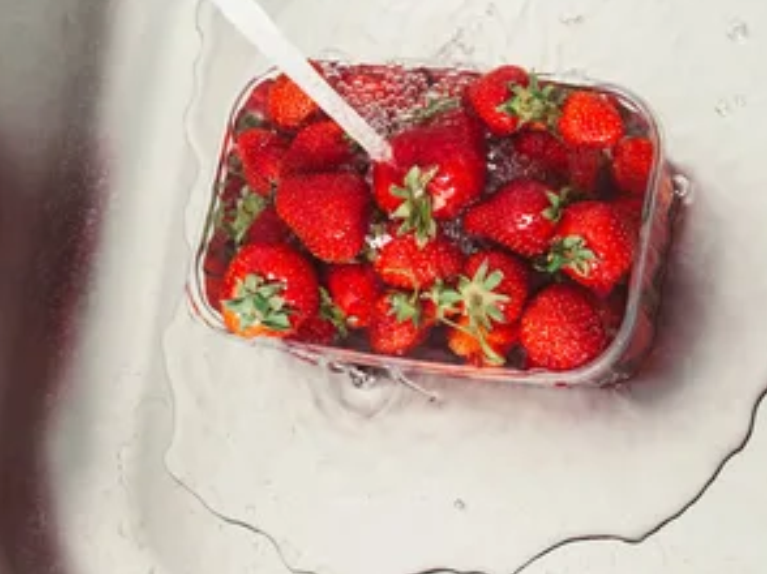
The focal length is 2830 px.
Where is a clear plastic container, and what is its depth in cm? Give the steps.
Pixel: (434, 350)
Endpoints: (210, 210), (669, 246)
Size in the image = √((669 − 210)² + (246 − 210)²) = 460 px
True size ≈ 17.1 cm
Distance from the camera = focal length × true size ÷ size in the image = 2830 × 17.1 ÷ 460 = 105.2 cm
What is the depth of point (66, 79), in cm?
116.3
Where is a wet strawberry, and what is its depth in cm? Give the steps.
Pixel: (431, 173)
Endpoints: (395, 217), (473, 123)
Size in the image = √((473 − 395)² + (217 − 123)²) = 122 px
True size ≈ 4.5 cm
Distance from the camera = focal length × true size ÷ size in the image = 2830 × 4.5 ÷ 122 = 104.4 cm
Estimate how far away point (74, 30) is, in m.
1.169
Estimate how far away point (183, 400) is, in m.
1.113
